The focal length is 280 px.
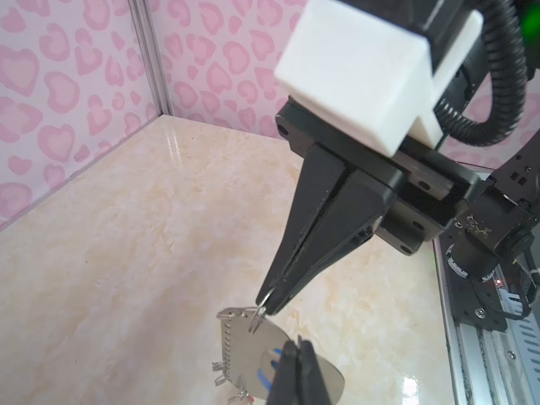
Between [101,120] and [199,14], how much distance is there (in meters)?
0.322

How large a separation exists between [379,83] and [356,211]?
2.85 inches

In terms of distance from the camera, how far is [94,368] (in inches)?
13.67

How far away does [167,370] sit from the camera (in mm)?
343

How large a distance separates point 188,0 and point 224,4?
3.50 inches

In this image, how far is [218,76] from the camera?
2.428ft

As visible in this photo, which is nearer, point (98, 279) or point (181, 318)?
point (181, 318)

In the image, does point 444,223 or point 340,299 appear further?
point 340,299

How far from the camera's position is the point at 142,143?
2.266ft

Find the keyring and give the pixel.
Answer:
(255, 324)

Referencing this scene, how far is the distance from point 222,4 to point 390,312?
679 mm

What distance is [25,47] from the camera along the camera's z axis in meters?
0.505

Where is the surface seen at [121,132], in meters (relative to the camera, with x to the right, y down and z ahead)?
(-0.366, -0.166, 0.728)

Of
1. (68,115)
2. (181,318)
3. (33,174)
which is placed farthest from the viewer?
(68,115)

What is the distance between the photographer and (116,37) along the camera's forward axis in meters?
0.658

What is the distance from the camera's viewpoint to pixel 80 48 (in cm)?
58.9

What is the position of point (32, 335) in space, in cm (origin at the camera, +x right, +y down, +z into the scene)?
(-29.2, 15.5, 37.6)

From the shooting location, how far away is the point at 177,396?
0.324 metres
